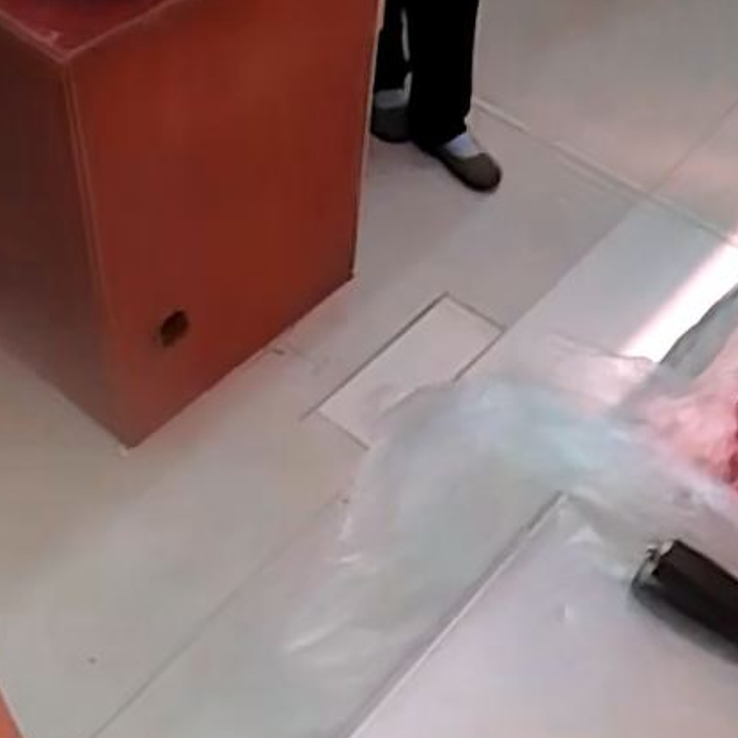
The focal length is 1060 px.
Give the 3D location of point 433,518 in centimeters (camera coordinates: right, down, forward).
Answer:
(6.2, 14.3, 101.7)

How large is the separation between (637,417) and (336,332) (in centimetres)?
124.7

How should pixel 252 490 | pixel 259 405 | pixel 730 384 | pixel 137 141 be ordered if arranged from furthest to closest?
pixel 259 405 → pixel 252 490 → pixel 137 141 → pixel 730 384

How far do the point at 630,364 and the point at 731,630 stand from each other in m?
0.219

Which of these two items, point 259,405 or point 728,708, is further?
point 259,405

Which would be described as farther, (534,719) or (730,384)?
(730,384)

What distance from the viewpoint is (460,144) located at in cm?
229.7

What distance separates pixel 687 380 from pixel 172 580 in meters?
1.042

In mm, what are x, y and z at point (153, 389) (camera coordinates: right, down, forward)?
(-346, 33, 1706)

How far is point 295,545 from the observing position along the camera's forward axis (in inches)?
64.26

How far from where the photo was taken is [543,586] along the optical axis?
772 mm

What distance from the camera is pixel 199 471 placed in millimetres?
1725

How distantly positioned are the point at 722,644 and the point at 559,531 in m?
0.135

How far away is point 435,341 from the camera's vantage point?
1977 millimetres

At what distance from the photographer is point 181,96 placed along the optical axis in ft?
4.059

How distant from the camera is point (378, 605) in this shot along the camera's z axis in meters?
1.106

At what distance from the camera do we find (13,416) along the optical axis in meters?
1.729

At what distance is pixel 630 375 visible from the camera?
84.1 cm

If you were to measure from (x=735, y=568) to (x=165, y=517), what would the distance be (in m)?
1.156

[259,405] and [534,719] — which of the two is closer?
[534,719]

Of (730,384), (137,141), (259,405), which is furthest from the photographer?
(259,405)

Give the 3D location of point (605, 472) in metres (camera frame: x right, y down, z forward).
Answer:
(0.176, 0.077, 0.792)

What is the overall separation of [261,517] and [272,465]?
0.091 meters
